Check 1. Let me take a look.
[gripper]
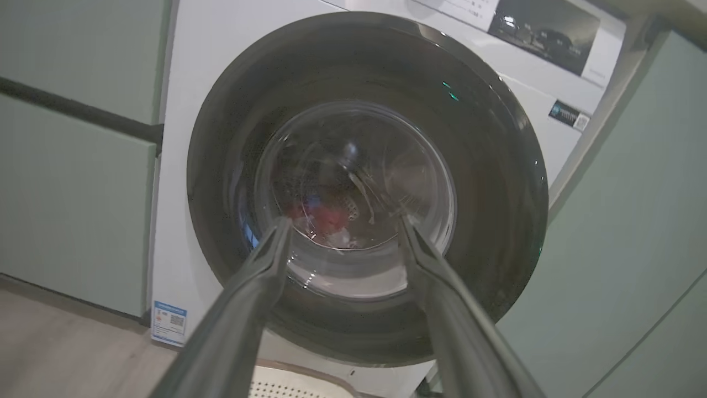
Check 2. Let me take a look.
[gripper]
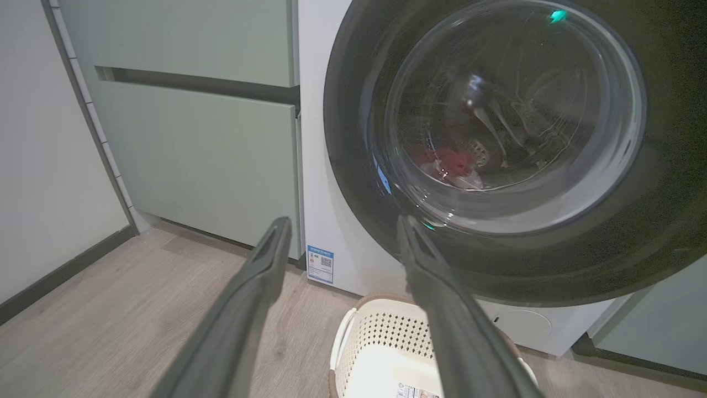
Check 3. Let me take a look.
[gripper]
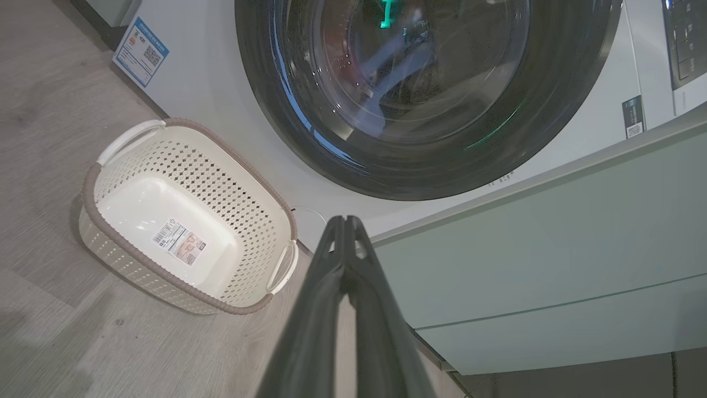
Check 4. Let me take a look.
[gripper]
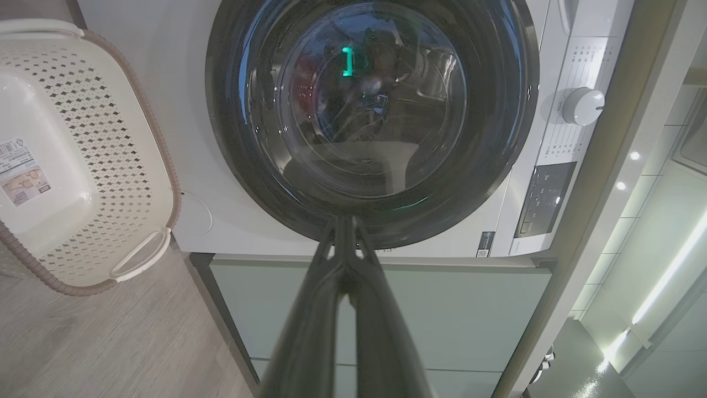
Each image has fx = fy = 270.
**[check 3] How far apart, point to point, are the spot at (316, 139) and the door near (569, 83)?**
0.370 meters

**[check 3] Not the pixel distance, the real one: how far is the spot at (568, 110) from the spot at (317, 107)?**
0.364 meters

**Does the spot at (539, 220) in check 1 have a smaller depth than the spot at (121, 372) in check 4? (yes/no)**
yes

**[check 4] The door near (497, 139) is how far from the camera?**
0.410 meters

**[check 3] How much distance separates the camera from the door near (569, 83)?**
0.344 meters

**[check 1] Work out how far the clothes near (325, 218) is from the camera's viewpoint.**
0.483 meters

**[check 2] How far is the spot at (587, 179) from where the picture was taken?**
0.371 meters

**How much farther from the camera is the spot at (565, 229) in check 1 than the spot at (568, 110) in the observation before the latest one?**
0.096 meters

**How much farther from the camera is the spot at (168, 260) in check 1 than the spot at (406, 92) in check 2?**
0.071 meters

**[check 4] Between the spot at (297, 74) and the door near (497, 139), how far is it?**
0.328 meters

